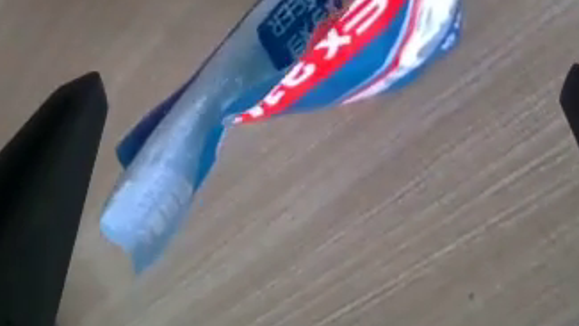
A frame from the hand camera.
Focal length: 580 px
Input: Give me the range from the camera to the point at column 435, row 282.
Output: 31.2 cm
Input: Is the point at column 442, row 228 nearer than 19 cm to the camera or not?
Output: No
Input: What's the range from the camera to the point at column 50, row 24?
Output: 39.0 cm
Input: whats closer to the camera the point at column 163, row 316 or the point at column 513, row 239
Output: The point at column 513, row 239
